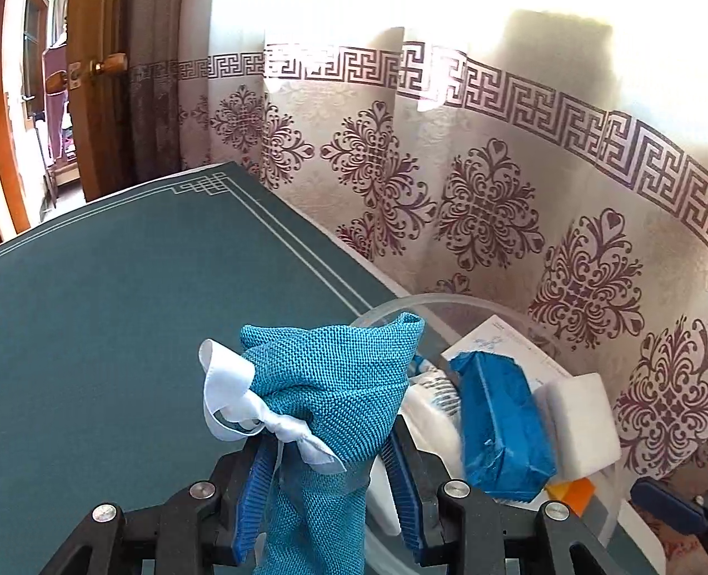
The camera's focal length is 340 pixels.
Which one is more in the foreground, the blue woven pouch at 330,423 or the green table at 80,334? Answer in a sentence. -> I'd say the blue woven pouch.
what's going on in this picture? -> a black gripper is holding a blue woven pouch tied with a white ribbon over a dark green table, with a clear container of small packets next to it and patterned curtains behind.
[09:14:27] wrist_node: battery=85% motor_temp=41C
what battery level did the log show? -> the battery was at 85%.
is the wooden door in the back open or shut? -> it's open.
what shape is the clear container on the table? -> round, like a bowl
